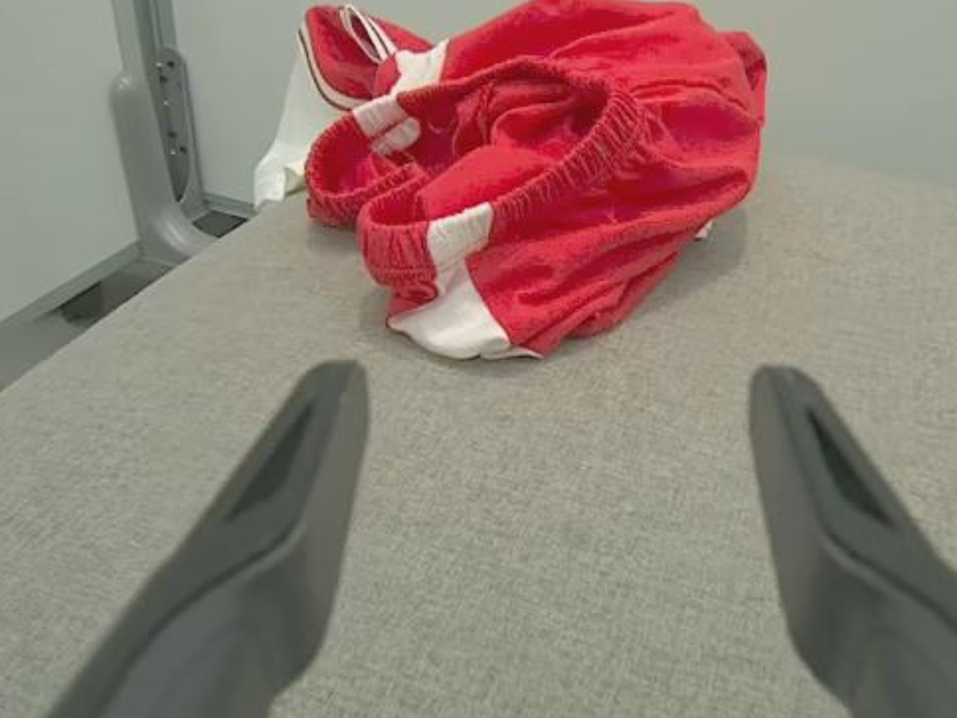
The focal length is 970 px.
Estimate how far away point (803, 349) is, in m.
0.342
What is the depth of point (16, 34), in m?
0.787
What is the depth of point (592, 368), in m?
0.329
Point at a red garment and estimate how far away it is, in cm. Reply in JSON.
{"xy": [532, 161], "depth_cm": 34.2}
